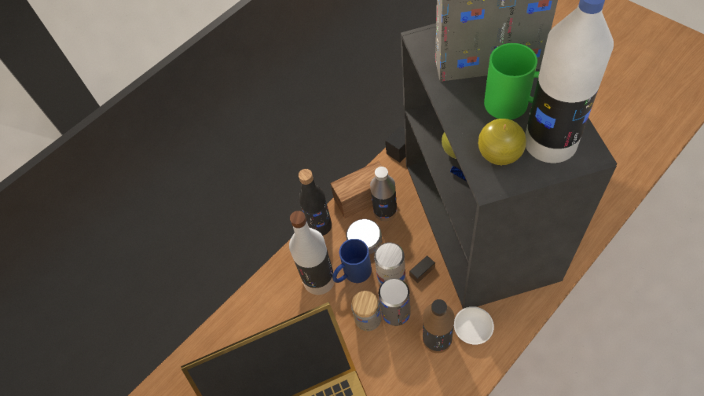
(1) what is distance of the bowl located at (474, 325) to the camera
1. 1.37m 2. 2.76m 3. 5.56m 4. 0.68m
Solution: 1
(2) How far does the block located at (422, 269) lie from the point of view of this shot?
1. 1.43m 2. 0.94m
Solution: 1
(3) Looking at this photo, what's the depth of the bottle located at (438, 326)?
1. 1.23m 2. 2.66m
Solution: 1
